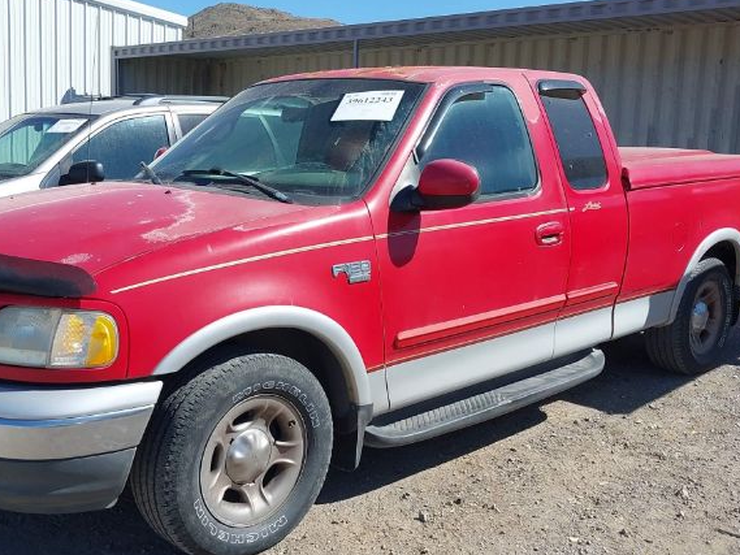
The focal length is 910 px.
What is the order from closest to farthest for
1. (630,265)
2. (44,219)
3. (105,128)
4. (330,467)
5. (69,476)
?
(69,476) < (44,219) < (330,467) < (630,265) < (105,128)

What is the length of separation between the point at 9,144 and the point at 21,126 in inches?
10.0

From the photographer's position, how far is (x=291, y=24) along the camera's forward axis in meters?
62.0

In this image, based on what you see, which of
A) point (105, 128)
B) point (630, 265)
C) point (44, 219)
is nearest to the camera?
point (44, 219)

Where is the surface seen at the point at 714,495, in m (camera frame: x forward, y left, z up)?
(4.37, -1.63, -1.03)

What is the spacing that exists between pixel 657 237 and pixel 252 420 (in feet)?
10.1

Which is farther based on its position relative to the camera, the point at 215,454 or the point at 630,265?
the point at 630,265

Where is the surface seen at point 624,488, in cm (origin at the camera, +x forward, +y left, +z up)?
(443, -122, -101)

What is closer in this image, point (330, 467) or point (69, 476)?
point (69, 476)

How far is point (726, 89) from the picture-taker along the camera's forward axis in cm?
1219

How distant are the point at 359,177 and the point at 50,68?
1355cm

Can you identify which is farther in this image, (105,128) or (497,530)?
(105,128)

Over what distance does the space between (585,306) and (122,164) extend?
4159mm

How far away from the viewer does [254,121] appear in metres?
4.64

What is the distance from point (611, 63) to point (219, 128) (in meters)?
9.66

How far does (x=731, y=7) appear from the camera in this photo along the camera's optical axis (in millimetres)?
9917

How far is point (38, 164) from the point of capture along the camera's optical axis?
7077 millimetres

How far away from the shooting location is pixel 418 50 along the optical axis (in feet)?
49.9

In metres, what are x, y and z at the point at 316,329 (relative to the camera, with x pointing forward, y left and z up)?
(3.53, 0.21, -0.20)

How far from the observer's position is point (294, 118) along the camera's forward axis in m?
4.48

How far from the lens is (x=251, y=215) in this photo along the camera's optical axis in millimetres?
3592

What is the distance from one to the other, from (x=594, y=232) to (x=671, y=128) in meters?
8.46

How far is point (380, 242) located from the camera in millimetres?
3813
